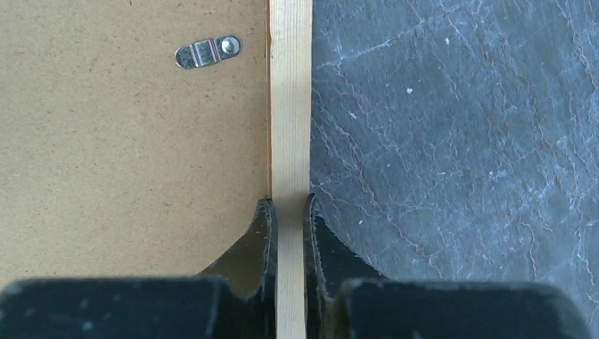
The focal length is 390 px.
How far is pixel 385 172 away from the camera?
0.572 ft

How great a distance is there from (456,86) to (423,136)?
2.6 cm

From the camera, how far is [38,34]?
4.61 inches

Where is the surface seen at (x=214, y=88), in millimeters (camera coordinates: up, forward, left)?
(29, 136, 30)

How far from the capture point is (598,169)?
0.206 meters

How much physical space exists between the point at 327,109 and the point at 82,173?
9.4 cm

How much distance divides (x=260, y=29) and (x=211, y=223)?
7.6 centimetres

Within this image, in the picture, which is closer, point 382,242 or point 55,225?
point 55,225

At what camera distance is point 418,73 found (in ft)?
0.536

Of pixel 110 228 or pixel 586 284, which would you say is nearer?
pixel 110 228

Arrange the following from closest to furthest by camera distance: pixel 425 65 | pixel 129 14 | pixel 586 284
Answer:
pixel 129 14 < pixel 425 65 < pixel 586 284

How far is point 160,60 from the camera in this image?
0.416 ft

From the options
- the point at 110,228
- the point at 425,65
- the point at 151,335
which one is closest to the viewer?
the point at 151,335

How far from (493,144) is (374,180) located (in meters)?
0.062

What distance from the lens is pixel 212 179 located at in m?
0.147

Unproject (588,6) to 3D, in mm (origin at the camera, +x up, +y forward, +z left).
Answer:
(74, 174, -132)

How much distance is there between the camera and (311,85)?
15.4 cm

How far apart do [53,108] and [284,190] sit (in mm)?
81

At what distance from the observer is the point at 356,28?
5.95 inches

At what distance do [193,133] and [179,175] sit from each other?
17 mm

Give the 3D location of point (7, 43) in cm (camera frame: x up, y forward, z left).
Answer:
(3.9, 11.6, 8.9)

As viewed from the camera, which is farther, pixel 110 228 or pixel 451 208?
pixel 451 208

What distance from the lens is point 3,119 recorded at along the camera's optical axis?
12.0 centimetres
